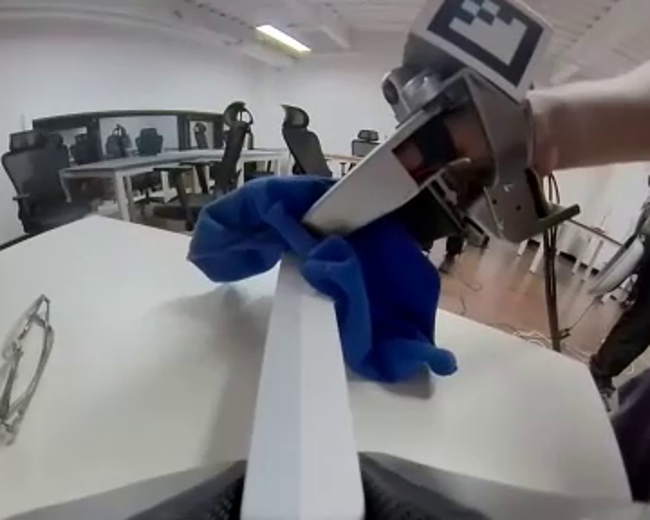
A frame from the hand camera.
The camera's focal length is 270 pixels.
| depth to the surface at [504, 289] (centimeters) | 256 |
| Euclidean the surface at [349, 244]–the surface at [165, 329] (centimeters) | 15 |
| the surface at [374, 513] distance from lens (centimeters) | 6 |
